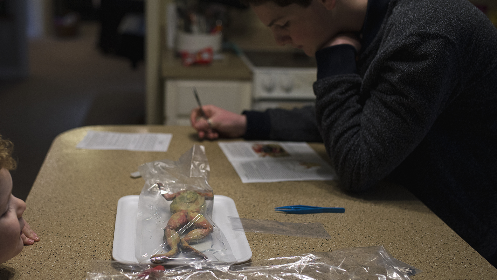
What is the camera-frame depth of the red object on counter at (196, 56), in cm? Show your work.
Opposite edges: (182, 59), (213, 54)
True span across the line of sight ≈ 15.6 cm
Span in pixels = sqrt((213 - 182)^2 + (59 - 54)^2) = 31 px
Focal length ≈ 470 px
Distance = focal length * true span / span in pixels = 470 * 15.6 / 31 = 236.5 cm
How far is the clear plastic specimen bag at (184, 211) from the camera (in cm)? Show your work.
Opposite edges: (194, 145), (193, 260)
True span across the line of sight ≈ 21.0 cm
Span in pixels = sqrt((194 - 193)^2 + (260 - 145)^2) = 115 px
Distance = focal length * true span / span in pixels = 470 * 21.0 / 115 = 85.8 cm
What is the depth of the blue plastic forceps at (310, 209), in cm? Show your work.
Opposite edges: (274, 209), (345, 209)
True span across the line of sight ≈ 14.0 cm
Span in pixels = 345 - 274 = 71 px
Distance = focal length * true span / span in pixels = 470 * 14.0 / 71 = 92.7 cm
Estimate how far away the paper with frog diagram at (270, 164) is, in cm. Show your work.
Opposite edges: (218, 143), (336, 177)
True span across the line of sight ≈ 31.4 cm
Span in pixels = sqrt((336 - 218)^2 + (177 - 143)^2) = 123 px
Distance = focal length * true span / span in pixels = 470 * 31.4 / 123 = 120.0 cm
